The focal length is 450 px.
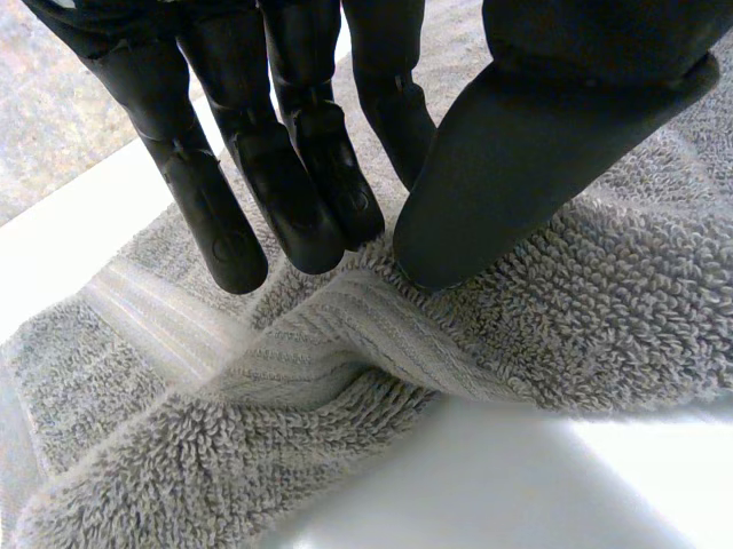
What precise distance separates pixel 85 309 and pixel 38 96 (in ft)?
1.643

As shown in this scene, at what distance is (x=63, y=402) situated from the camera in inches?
7.93

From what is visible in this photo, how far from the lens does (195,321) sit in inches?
8.43

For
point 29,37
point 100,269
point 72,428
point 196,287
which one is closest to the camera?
point 72,428

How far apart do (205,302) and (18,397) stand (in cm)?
10.4

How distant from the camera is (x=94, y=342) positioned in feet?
0.746

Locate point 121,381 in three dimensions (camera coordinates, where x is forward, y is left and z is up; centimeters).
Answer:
(19.9, 10.9, -4.6)

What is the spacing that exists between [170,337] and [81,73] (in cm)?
57.0

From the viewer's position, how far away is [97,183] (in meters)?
0.567

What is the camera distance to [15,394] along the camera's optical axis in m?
0.224

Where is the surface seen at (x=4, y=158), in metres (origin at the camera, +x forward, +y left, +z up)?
(0.595, 0.485, 0.160)

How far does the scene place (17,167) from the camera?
60.6 cm

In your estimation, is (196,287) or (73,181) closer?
(196,287)

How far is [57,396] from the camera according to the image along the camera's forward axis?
0.206m

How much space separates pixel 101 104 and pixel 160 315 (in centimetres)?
54.3

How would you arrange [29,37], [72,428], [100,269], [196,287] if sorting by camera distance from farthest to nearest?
[29,37] → [100,269] → [196,287] → [72,428]

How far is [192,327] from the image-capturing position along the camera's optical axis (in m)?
0.212

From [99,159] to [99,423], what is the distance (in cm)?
58.7

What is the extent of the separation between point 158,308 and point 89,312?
0.161 feet

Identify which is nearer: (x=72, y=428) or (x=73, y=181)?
(x=72, y=428)

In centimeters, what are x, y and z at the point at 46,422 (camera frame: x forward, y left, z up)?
(19.7, 14.2, -6.4)

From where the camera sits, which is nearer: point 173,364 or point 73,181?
point 173,364

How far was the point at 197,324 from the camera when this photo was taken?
21.3cm
